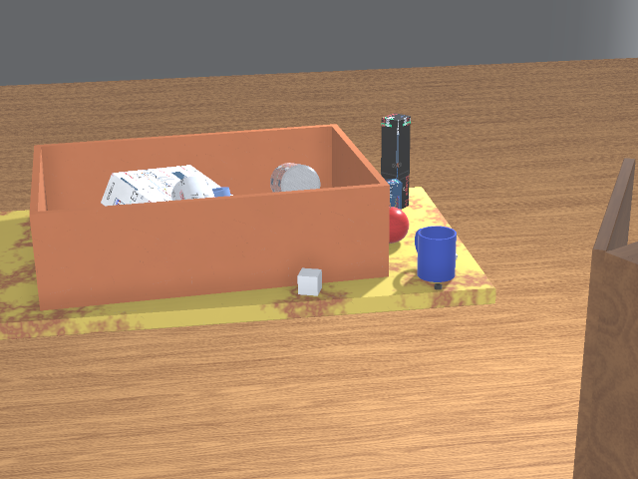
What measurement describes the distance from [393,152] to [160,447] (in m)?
1.073

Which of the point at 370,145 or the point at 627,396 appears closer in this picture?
the point at 627,396

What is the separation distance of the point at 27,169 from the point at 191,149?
298.0 centimetres

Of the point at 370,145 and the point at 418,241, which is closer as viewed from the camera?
the point at 418,241

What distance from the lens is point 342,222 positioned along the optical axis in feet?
6.265

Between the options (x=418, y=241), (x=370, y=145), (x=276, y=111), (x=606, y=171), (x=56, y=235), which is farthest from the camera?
(x=276, y=111)

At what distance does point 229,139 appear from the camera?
2.218m

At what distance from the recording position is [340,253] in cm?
193.1

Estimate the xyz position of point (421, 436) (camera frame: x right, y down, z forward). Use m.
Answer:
(0.263, 0.506, 2.863)

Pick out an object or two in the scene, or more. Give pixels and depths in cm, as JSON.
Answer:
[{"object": "can", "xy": [293, 178], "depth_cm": 202.1}, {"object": "cube", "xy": [309, 281], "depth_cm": 188.7}]

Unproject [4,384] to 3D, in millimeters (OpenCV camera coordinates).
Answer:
(-888, 409, 3143)

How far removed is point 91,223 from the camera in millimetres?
1814

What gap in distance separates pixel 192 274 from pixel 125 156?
409mm

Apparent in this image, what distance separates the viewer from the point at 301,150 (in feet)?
7.409

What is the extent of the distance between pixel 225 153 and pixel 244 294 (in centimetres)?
42.5

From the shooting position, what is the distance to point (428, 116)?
5.750 meters

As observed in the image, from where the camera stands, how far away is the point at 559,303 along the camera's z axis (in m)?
3.604

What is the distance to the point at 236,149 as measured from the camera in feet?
7.310
